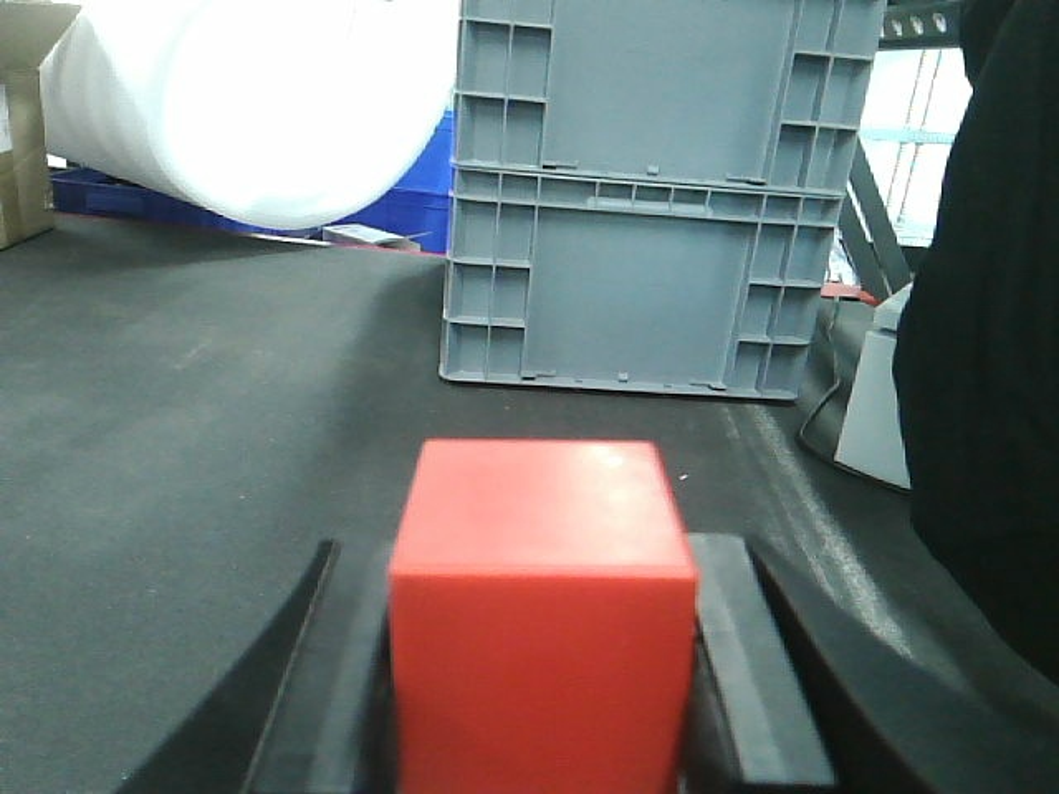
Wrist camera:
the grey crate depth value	82.7 centimeters.
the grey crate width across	22.1 centimeters.
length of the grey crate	38.8 centimeters.
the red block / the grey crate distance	77.3 centimeters.
